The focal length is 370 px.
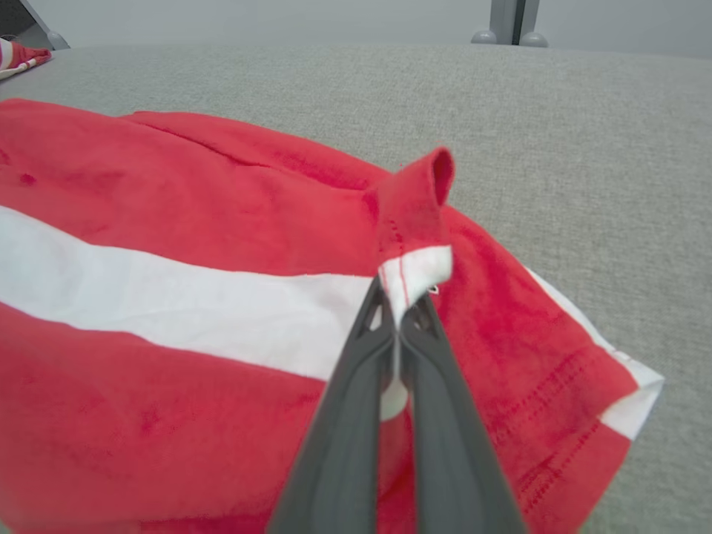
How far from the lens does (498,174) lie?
178 millimetres

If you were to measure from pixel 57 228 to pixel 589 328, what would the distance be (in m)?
0.22

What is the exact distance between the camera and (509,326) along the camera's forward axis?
0.408 feet

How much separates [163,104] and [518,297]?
0.29 metres

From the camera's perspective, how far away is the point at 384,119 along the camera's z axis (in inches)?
8.73

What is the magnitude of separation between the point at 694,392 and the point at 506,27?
547 millimetres

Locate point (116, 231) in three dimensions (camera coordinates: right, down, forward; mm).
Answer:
(-101, -15, 164)

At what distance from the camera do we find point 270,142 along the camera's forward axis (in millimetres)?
185

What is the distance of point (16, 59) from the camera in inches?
16.19

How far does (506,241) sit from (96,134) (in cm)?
20.5

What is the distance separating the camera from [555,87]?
0.22m

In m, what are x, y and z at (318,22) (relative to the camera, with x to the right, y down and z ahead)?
(-0.061, -0.400, 0.592)

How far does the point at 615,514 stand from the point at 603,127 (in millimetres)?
187

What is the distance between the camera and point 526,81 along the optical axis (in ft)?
0.74

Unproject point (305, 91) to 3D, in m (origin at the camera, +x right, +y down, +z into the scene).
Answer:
(-0.035, -0.124, 0.259)

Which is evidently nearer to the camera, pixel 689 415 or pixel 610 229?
pixel 689 415

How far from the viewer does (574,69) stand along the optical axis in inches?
9.05

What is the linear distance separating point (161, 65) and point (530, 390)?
39.4 cm

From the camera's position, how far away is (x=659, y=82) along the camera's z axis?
8.09 inches

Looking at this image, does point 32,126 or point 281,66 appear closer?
point 32,126

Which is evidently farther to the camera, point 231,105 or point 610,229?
point 231,105

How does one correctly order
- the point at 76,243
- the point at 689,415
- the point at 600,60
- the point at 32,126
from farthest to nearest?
the point at 600,60
the point at 32,126
the point at 76,243
the point at 689,415

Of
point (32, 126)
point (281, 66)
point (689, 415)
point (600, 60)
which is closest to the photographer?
point (689, 415)
